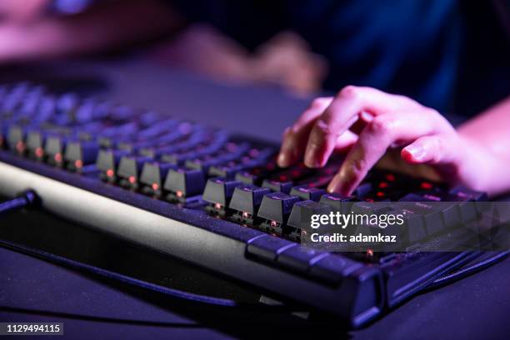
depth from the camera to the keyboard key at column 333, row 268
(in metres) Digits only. 0.349
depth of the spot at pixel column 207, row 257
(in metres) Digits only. 0.383
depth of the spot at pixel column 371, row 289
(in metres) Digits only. 0.349
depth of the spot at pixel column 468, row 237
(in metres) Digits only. 0.405
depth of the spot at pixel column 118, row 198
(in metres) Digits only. 0.424
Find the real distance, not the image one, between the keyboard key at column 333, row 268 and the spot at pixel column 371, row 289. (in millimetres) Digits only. 19
